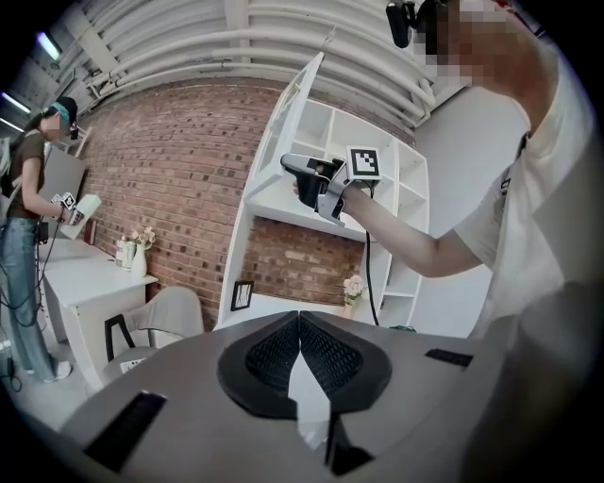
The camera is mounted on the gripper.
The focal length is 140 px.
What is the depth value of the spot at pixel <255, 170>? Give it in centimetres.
Estimated at 50.1 centimetres.
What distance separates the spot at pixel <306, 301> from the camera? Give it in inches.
Roughly 33.9 inches from the viewpoint.
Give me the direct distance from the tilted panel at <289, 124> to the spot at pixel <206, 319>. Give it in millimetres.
Around 1074 millimetres.
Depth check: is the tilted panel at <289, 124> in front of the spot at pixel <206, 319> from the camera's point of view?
Yes.
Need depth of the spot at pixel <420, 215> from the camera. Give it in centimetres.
Its depth is about 72.5 centimetres.
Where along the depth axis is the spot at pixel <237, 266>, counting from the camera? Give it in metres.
Estimated at 0.627 metres.
